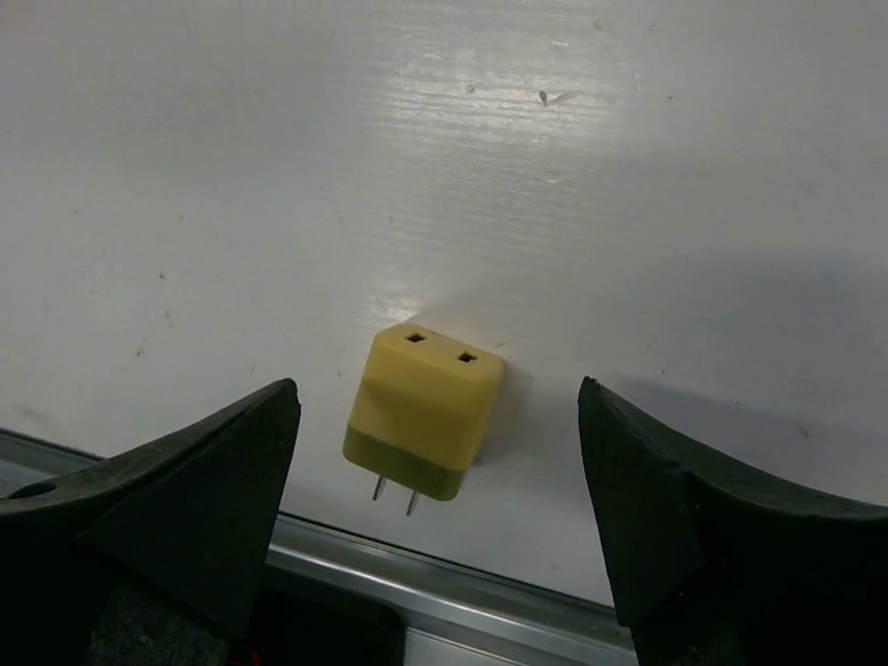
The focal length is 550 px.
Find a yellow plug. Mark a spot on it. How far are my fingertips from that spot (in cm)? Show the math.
Where the fingertips would meet: pixel (435, 397), depth ≈ 14.9 cm
Yellow plug: pixel (430, 387), depth ≈ 16.0 cm
Ahead = object depth − fingertip depth = 16.0 − 14.9 = 1.1 cm
Right of the fingertips ≈ -0.2 cm
Down from the fingertips ≈ -0.2 cm
Total distance = √(ahead² + right² + down²) = √(1.1² + (-0.2)² + (-0.2)²) = 1.1 cm
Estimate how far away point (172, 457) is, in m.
0.092
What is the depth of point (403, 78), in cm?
16.9
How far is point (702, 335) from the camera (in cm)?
15.9
